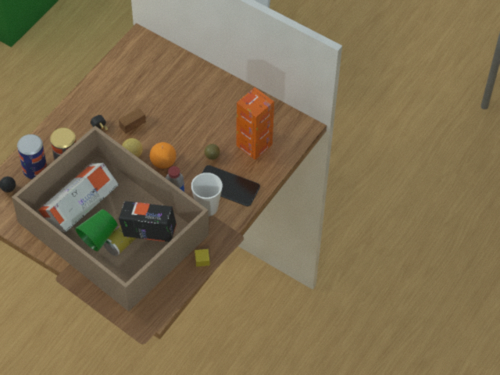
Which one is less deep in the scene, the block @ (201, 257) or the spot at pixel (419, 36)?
The block @ (201, 257) is the nearer one.
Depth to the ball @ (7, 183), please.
Roughly 3.54 m from the viewpoint.
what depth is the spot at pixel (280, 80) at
Estimated at 3.68 m.
